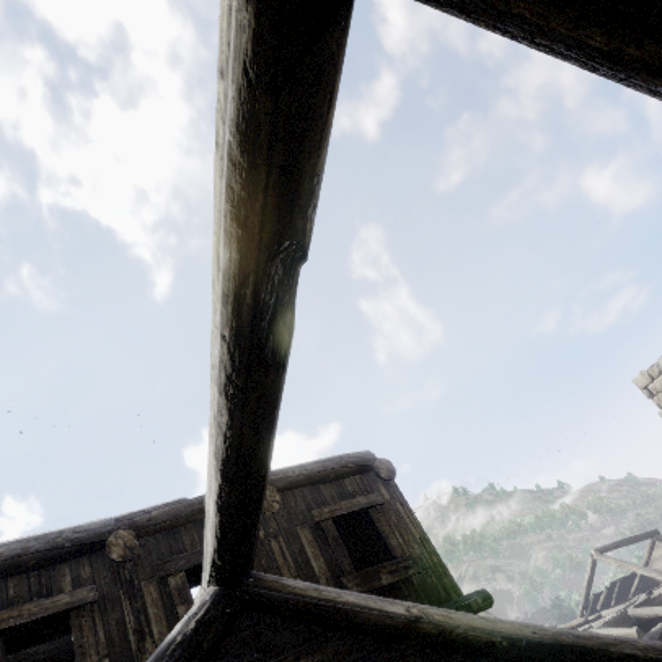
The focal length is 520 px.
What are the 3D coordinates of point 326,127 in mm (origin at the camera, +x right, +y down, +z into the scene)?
(-16, -780, 2126)

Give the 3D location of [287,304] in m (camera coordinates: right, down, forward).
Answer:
(-0.23, -0.13, 2.74)

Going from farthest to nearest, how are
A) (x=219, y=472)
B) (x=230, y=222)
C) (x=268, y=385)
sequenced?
(x=219, y=472)
(x=268, y=385)
(x=230, y=222)

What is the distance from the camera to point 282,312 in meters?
2.74

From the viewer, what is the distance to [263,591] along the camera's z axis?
438 centimetres

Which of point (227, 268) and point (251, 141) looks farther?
point (227, 268)

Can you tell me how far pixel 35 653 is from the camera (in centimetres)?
897

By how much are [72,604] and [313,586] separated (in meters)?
3.45

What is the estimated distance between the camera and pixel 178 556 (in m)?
6.86

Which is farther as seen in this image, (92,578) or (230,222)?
(92,578)

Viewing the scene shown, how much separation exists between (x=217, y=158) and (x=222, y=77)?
306 mm

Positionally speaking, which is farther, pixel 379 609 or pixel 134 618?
pixel 134 618

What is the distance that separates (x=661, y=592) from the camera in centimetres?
2506

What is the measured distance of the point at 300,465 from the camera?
8624 mm

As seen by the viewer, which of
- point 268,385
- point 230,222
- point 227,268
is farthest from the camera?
point 268,385

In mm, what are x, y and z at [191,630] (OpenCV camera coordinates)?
(-1115, 2392, 3962)

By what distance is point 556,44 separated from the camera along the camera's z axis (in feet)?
5.54

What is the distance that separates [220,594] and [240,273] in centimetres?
317

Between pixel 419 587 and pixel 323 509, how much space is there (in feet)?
6.28

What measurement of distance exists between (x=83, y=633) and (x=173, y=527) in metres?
1.66

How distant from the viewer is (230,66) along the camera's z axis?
6.16 ft

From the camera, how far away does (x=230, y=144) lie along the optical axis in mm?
2038

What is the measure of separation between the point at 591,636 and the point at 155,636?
4.96 m
